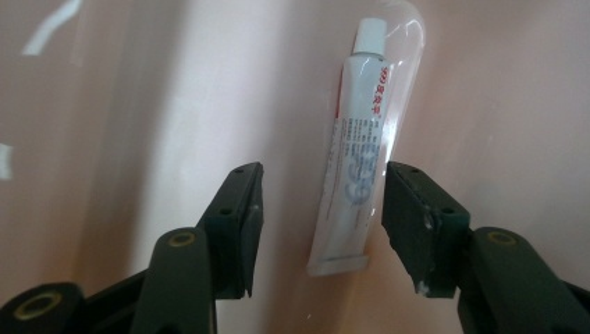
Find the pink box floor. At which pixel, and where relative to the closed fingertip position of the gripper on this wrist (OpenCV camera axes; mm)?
(138, 105), offset (-81, -34, 23)

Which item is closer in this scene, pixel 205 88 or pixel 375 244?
pixel 205 88

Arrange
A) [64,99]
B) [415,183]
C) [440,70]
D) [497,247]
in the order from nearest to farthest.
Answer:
[497,247], [415,183], [64,99], [440,70]

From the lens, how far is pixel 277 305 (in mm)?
165

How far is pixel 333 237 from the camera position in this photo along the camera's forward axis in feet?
0.526

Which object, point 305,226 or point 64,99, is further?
point 305,226

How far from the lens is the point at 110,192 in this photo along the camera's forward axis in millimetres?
137

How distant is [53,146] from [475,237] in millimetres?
157

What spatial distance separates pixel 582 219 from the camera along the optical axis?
0.269 ft

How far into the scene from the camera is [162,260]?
61 mm

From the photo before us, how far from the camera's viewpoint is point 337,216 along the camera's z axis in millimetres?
159

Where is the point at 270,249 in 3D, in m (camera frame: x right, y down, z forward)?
(-0.012, 0.044, 0.160)

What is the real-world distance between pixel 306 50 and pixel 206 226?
11.1 centimetres

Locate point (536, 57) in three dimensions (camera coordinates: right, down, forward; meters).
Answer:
(0.086, -0.039, 0.106)

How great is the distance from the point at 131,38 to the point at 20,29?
4.0cm

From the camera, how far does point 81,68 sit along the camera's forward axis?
0.127 m

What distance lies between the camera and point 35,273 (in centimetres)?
13.4

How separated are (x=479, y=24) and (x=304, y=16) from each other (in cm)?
8.1
